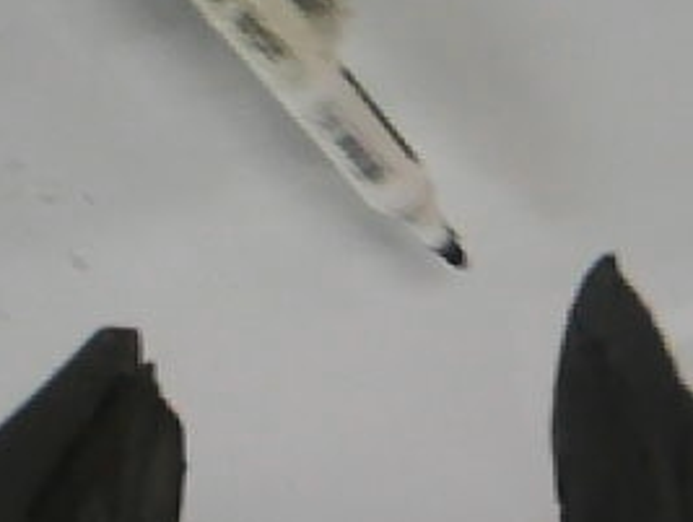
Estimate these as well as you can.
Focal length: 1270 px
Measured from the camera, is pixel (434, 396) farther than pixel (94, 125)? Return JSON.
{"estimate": true}
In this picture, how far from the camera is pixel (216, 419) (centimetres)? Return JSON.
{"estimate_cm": 31.9}
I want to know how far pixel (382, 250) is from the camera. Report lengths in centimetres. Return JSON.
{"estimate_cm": 29.9}
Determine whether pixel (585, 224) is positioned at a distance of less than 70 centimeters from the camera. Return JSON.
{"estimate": true}
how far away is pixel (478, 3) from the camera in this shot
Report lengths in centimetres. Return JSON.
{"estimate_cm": 27.1}
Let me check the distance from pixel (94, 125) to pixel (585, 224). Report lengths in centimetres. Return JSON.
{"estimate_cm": 11.5}
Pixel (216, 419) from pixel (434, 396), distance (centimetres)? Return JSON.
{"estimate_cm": 5.4}
